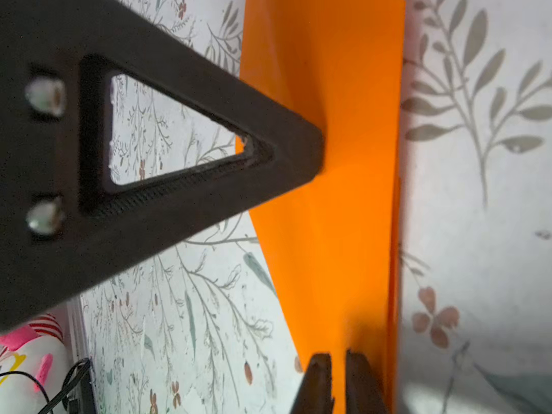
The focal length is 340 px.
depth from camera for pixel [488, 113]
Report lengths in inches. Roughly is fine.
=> 3 in
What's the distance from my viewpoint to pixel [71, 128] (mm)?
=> 74 mm
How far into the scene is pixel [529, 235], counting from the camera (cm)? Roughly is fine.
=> 6 cm
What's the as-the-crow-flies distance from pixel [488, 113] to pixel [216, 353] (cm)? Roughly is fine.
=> 16 cm
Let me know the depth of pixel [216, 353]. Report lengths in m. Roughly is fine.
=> 0.18 m
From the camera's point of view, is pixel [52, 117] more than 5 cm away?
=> Yes
